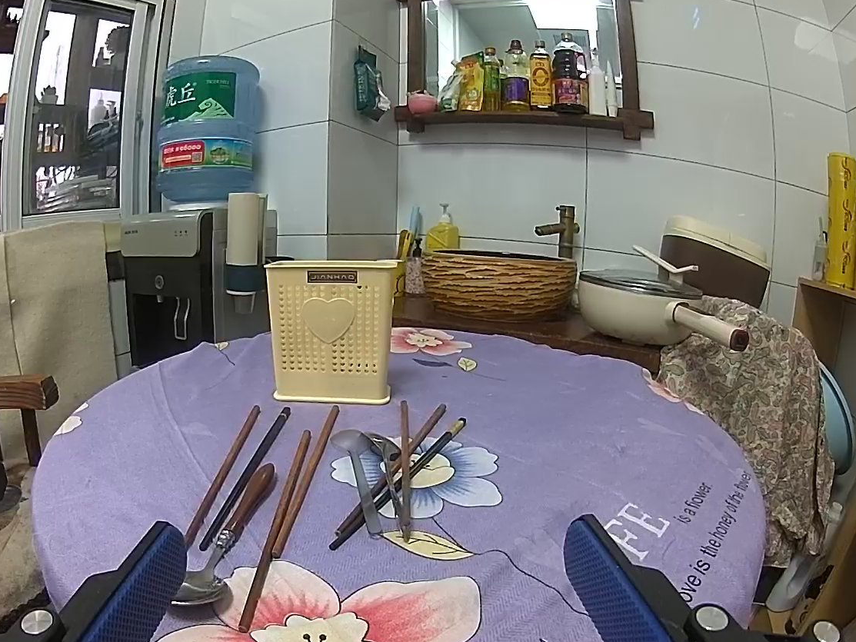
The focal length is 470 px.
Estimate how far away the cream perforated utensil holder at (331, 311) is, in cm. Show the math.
Physical span: about 13.1 cm
Edge pixels: (271, 333), (389, 332)
Span in the image = sqrt((389 - 271)^2 + (333 - 332)^2) = 118 px
Depth = focal length * physical span / span in the image = 470 * 13.1 / 118 = 52.2 cm
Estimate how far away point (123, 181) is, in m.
1.091
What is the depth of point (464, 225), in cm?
136.5
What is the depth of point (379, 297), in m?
0.492
